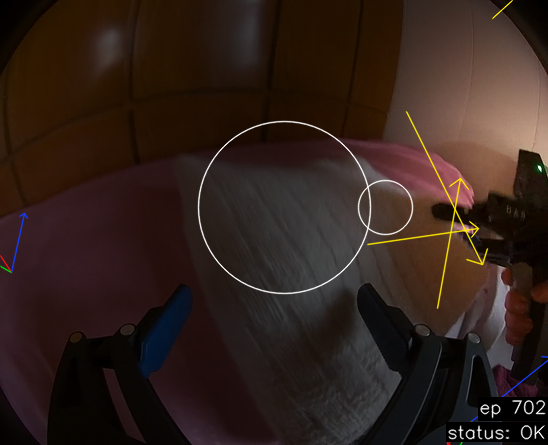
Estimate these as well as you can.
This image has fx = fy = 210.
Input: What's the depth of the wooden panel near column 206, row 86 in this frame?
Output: Approximately 0.435 meters
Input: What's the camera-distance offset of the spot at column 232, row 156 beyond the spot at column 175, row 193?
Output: Approximately 0.157 meters
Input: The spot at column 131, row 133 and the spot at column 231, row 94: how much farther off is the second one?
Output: Approximately 0.090 meters
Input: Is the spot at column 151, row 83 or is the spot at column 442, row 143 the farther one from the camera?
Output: The spot at column 442, row 143
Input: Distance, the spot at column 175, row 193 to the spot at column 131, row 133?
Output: Approximately 0.255 meters
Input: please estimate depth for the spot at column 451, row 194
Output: Approximately 0.430 meters
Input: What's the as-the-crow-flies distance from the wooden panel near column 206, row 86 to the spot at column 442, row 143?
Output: Approximately 1.010 meters
